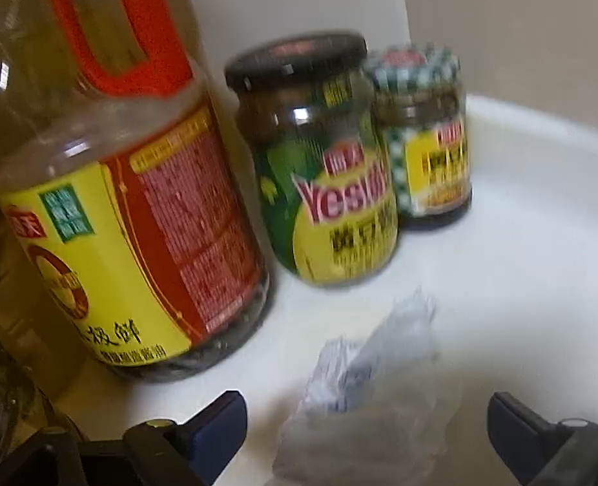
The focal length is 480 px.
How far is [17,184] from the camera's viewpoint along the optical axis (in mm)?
161

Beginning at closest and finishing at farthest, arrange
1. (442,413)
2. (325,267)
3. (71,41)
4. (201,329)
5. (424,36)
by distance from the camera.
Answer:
1. (71,41)
2. (442,413)
3. (201,329)
4. (325,267)
5. (424,36)

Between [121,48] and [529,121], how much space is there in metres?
0.213

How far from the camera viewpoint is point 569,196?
238 millimetres

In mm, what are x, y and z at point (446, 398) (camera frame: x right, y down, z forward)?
(59, 63, 181)

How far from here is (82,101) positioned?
0.159 m

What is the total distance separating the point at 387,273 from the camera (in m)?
0.251

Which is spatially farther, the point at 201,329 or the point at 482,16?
the point at 482,16

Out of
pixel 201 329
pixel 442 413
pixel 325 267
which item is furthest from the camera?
pixel 325 267

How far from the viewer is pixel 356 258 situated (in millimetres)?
231

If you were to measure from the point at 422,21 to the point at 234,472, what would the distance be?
0.911 ft

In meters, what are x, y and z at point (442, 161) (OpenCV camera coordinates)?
(0.075, -0.044, 0.246)

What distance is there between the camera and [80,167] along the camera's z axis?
6.23 inches

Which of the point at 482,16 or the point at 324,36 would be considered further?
the point at 482,16

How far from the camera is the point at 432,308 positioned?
22.3 cm

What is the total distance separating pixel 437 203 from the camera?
25.9cm

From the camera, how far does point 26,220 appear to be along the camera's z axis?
168 mm

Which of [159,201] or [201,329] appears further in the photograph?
[201,329]

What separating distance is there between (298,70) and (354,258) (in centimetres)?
9.2

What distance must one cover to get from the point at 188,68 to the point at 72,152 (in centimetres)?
5.6

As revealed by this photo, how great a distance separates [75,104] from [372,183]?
0.442ft

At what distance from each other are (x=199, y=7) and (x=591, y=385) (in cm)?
25.1

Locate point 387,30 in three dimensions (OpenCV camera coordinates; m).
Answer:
(0.053, -0.138, 0.286)
